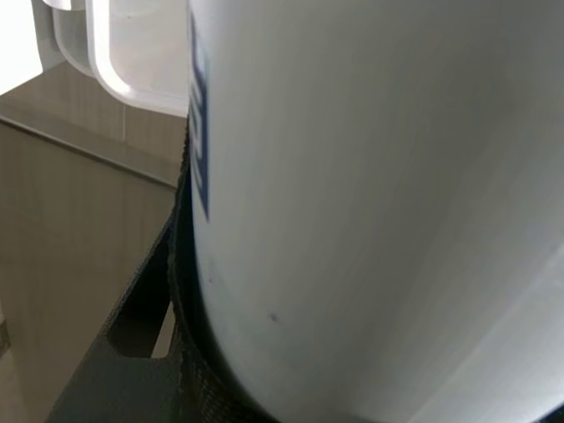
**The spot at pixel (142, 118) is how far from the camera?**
Approx. 56.8 centimeters.

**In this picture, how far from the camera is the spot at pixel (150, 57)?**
Approx. 27.1 centimeters.

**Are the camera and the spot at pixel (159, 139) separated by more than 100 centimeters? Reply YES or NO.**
NO.

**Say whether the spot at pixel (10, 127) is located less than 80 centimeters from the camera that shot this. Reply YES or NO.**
YES.

